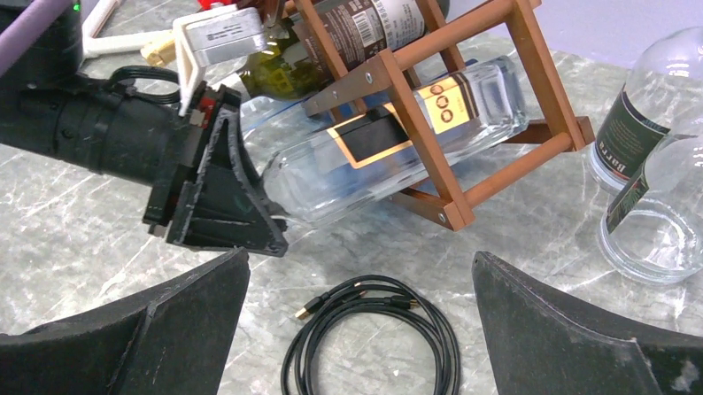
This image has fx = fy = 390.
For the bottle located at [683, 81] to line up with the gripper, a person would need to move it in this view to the left.
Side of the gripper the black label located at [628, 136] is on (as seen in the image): right
